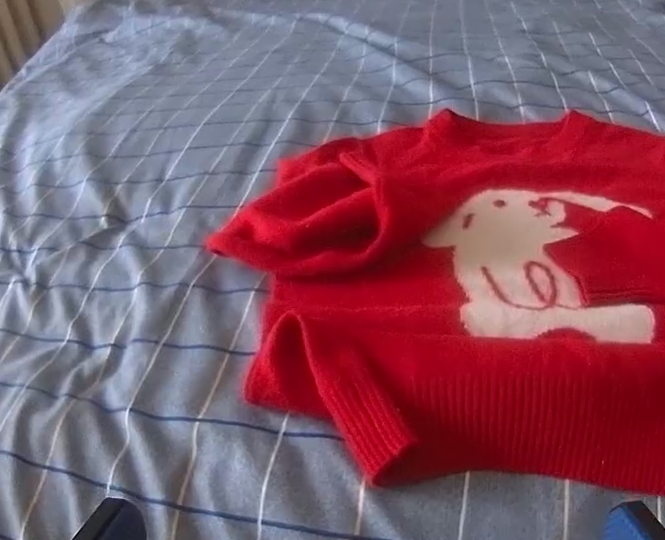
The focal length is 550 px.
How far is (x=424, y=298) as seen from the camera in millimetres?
334

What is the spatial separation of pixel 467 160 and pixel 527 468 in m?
0.29

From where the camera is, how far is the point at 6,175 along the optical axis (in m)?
0.59

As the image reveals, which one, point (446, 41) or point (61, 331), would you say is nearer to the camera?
point (61, 331)

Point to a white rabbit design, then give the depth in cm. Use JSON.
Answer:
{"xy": [543, 265], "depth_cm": 34.4}

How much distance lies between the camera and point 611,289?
12.56 inches

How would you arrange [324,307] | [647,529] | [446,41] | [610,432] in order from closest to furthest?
[647,529], [610,432], [324,307], [446,41]

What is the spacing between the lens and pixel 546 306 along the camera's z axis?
31.5cm

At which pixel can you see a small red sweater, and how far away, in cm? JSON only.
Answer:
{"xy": [521, 327], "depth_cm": 30.5}

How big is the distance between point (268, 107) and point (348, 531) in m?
0.48

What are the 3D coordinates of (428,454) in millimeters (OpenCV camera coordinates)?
(47, 91, 258)

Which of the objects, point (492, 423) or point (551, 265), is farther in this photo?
point (551, 265)

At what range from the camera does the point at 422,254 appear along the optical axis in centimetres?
36.8

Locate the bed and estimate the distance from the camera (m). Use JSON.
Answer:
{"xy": [23, 256], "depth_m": 0.454}

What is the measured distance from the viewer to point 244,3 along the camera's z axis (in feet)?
3.42

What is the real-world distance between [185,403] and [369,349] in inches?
4.43

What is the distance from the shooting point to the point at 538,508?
8.98 inches

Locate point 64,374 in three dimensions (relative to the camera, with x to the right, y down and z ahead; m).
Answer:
(-0.185, 0.066, 0.341)

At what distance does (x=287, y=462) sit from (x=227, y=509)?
4.0 centimetres

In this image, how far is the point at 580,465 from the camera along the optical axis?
9.57 inches
